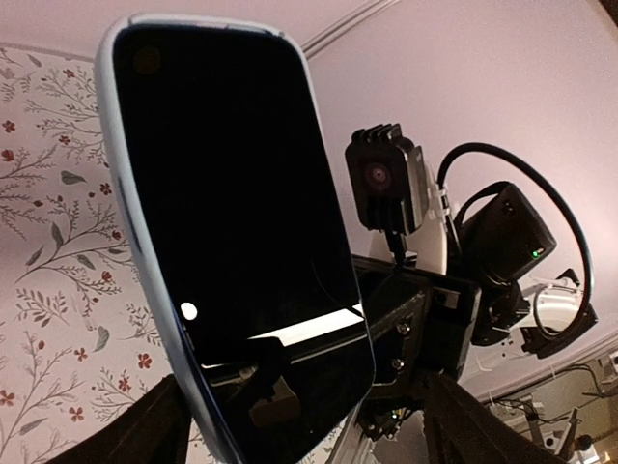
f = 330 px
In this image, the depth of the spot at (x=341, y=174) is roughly 79.6 centimetres.
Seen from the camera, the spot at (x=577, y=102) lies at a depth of 54.5 centimetres.
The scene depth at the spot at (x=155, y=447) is 6.6 centimetres.
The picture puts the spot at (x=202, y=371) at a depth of 7.8 centimetres.
